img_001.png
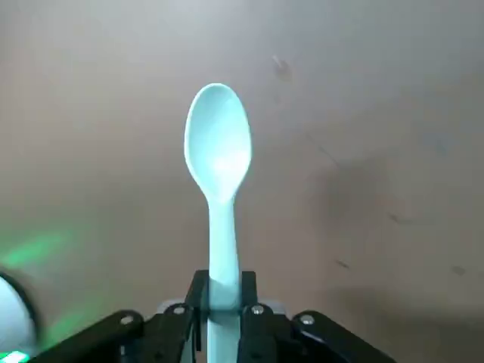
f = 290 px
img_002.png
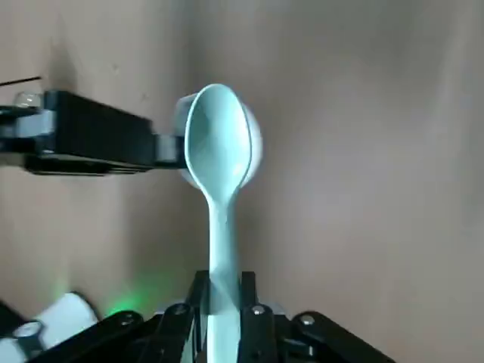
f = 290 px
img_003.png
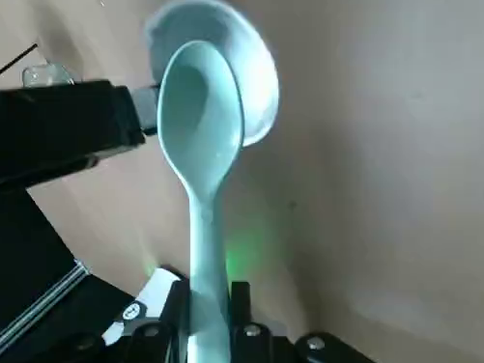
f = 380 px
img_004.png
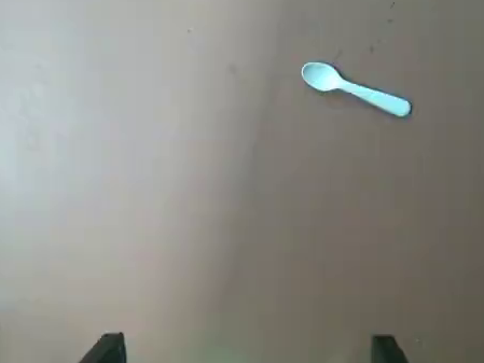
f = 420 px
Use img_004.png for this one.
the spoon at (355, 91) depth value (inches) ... 22
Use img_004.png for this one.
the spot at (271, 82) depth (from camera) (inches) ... 22
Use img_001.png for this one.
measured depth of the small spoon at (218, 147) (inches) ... 6
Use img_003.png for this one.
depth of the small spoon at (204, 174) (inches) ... 6
